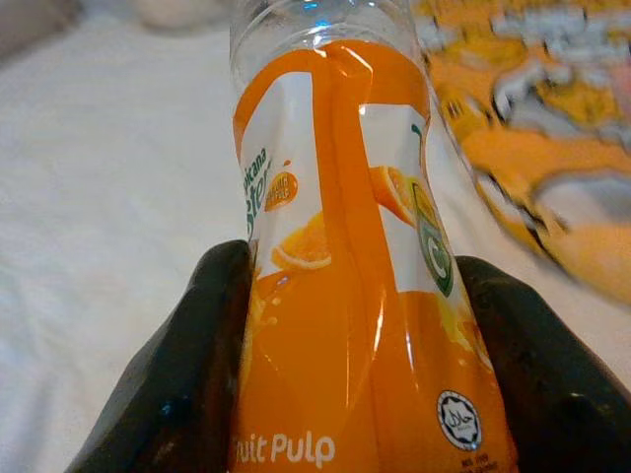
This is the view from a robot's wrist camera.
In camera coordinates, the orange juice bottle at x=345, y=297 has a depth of 6.3 centimeters.
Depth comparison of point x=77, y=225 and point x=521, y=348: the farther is point x=77, y=225.
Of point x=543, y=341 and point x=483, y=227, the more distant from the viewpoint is point x=483, y=227.
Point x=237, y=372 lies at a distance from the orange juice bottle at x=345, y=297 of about 2.3 centimeters.
